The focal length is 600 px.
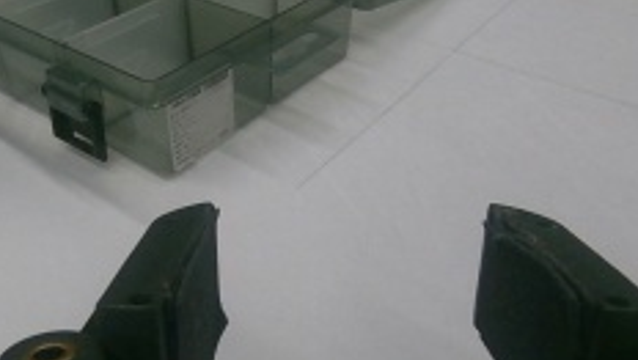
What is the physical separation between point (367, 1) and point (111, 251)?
0.698 ft

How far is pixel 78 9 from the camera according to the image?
27.2 centimetres

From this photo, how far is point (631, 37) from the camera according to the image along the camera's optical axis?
335 mm

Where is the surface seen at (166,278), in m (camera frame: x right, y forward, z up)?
(-0.020, 0.079, -0.013)

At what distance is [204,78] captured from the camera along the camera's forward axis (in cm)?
21.6

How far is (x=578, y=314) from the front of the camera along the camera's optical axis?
7.4cm

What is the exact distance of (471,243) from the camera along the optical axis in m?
0.206

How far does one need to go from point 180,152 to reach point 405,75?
12.3cm

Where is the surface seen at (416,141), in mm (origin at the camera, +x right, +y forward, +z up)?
(40, 252, 15)

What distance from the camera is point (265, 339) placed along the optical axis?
0.559ft

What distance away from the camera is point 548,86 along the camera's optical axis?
29.1 cm

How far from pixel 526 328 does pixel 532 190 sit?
0.153 m

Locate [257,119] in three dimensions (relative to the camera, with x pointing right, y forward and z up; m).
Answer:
(-0.027, 0.258, 0.025)

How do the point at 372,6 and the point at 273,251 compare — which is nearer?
the point at 273,251

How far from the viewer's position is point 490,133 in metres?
0.259

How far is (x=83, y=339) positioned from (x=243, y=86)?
177 millimetres

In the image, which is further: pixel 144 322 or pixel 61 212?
pixel 61 212

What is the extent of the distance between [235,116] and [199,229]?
0.154 metres

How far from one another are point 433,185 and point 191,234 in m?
0.152

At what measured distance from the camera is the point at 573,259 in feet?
0.271

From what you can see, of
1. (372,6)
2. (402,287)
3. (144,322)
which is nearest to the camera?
(144,322)

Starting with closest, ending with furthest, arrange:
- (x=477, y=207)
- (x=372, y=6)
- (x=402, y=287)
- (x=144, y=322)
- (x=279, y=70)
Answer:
(x=144, y=322)
(x=402, y=287)
(x=477, y=207)
(x=279, y=70)
(x=372, y=6)

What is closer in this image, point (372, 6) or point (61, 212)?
point (61, 212)
